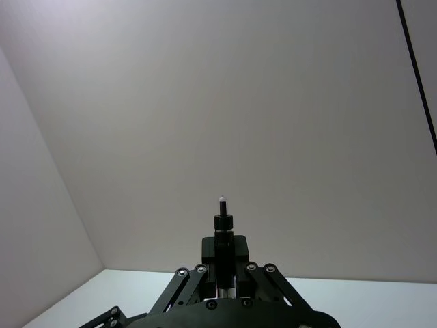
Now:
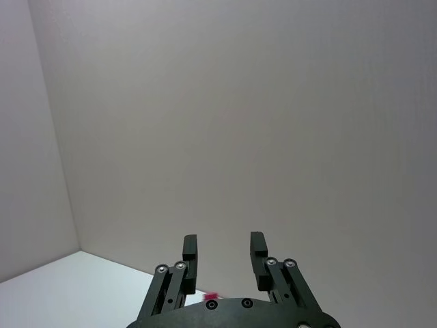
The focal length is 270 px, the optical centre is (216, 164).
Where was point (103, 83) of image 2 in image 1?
[95, 128]
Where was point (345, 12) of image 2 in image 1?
[265, 57]
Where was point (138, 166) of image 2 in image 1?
[140, 188]
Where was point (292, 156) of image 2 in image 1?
[254, 159]
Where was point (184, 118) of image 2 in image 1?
[169, 145]
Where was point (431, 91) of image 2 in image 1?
[328, 102]
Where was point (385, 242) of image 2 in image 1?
[328, 205]
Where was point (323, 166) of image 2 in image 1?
[277, 162]
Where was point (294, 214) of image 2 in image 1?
[266, 199]
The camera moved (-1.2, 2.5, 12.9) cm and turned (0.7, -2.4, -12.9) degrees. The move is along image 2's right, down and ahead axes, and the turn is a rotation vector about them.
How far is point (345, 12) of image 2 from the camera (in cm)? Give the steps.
In image 1: (265, 57)
Lens distortion: small
With the camera's turn undone = (265, 57) rotated by (-0.7, 2.4, 12.9) degrees = (299, 75)
Disparity in y = 75 − 12 = 63 px
Pixels from centre = 75 − 164 = -89 px
Depth = (focal length × move down − pixels from centre × move ahead) / disparity = (270 × 2.5 − (-89) × 12.9) / 63 = (675 − (-1148.1)) / 63 = 1823.1 / 63 = 28.9 cm
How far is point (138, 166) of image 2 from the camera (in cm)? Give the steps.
In image 1: (140, 188)
Lens distortion: small
With the camera's turn undone = (140, 188) rotated by (-0.7, 2.4, 12.9) degrees = (148, 175)
Disparity in x = 148 − 138 = 10 px
Pixels from centre = 148 − 216 = -68 px
Depth = (focal length × move right − pixels from centre × move ahead) / disparity = (270 × (-1.2) − (-68) × 12.9) / 10 = (-324 − (-877.2)) / 10 = 553.2 / 10 = 55.3 cm
